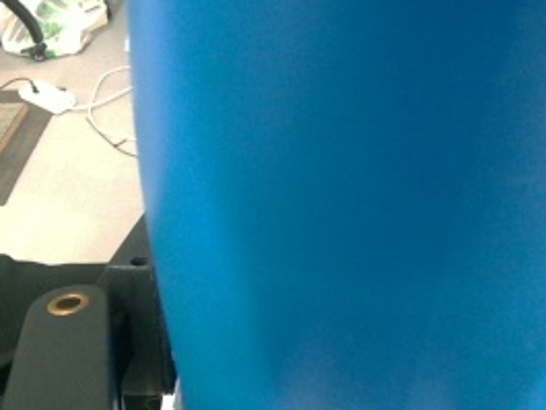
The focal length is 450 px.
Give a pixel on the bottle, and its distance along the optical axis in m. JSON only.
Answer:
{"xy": [390, 186], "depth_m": 0.042}

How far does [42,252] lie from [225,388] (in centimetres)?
128.5

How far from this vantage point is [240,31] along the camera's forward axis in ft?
0.13

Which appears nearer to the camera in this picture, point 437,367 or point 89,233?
point 437,367

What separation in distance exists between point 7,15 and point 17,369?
2.42 metres

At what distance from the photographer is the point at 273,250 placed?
0.159ft

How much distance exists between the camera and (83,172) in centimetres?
142.9

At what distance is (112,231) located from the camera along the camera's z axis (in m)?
1.22

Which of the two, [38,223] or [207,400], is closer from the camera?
[207,400]

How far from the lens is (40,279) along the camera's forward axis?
37.3 cm

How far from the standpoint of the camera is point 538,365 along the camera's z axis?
58mm

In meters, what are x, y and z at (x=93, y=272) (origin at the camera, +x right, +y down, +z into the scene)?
(-0.153, 0.058, 0.383)

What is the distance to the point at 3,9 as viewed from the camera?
6.475 ft

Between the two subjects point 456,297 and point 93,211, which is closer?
point 456,297

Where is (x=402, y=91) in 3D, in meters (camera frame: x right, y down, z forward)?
(0.011, -0.010, 0.038)

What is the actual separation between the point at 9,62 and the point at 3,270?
2051 millimetres

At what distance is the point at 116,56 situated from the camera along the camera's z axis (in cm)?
199.8

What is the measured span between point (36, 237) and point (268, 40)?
1364 mm
